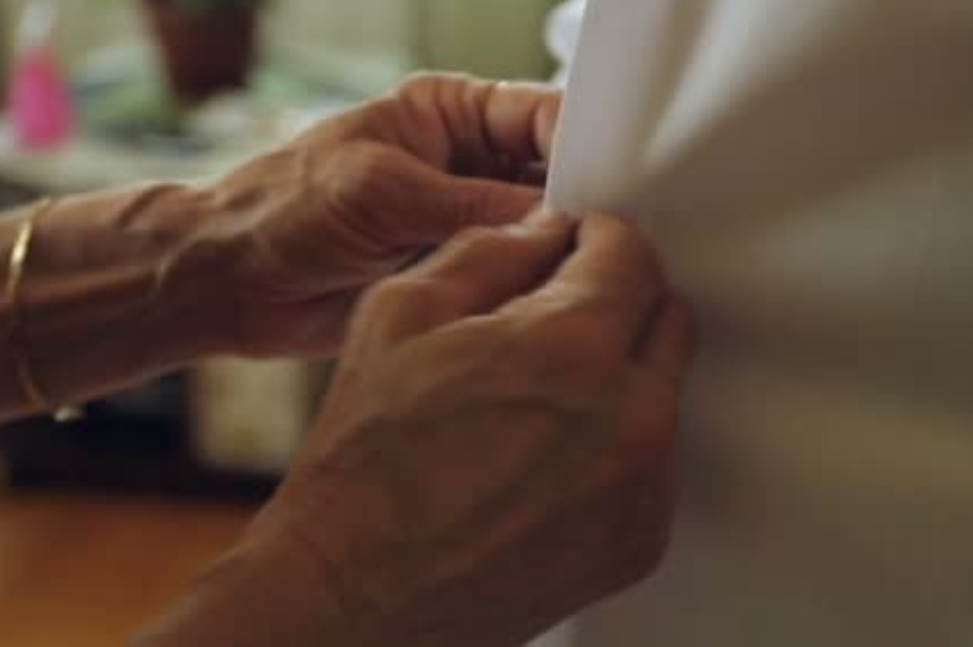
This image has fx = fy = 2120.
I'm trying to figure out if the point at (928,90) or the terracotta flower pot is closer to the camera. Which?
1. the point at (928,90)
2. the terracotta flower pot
1
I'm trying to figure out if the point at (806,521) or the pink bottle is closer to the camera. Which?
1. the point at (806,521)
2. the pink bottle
1
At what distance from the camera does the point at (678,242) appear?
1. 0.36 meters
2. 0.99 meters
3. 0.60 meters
2
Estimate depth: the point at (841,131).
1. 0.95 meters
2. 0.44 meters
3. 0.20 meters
1
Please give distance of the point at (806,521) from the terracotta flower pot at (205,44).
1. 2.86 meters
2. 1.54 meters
2
